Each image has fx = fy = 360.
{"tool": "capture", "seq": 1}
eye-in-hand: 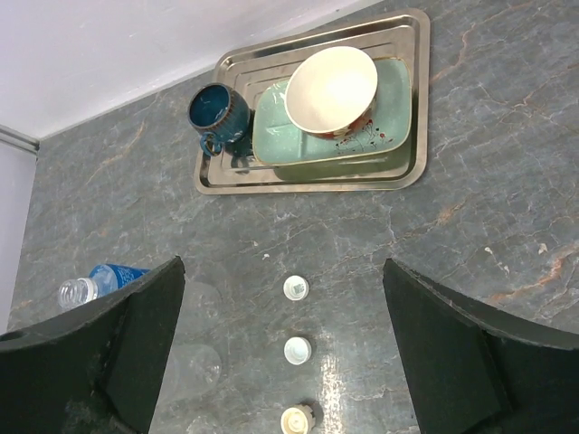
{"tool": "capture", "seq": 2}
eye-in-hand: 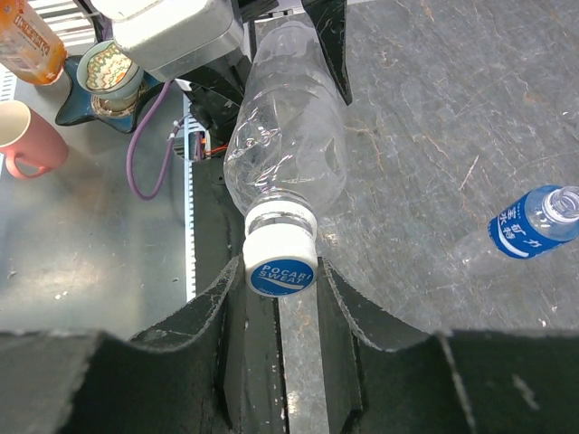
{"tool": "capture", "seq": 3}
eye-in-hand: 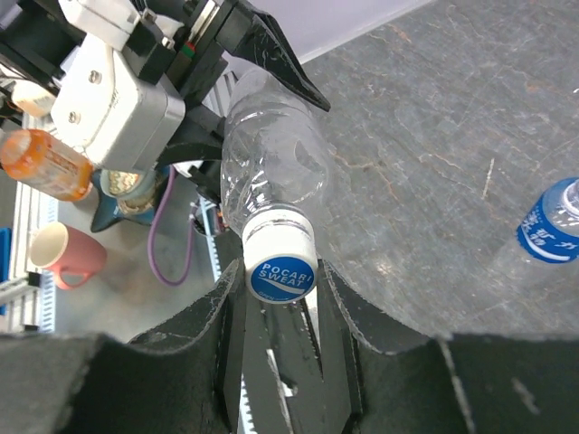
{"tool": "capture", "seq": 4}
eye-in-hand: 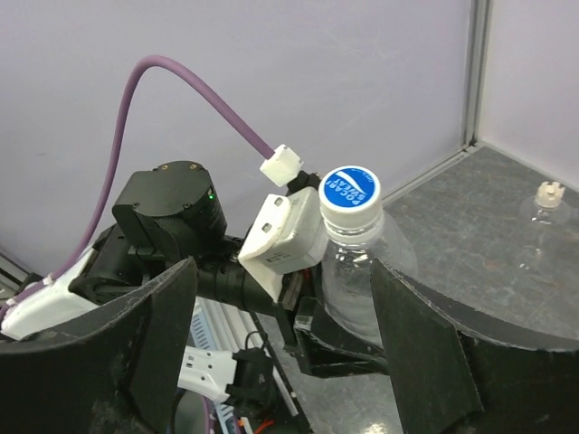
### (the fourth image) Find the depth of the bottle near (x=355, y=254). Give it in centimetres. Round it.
18

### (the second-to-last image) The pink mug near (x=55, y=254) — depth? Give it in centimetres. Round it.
62

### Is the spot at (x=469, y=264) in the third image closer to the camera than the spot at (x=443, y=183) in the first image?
no

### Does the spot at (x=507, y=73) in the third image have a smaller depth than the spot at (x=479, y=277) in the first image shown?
no

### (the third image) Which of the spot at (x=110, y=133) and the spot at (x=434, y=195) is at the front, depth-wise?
spot at (x=110, y=133)

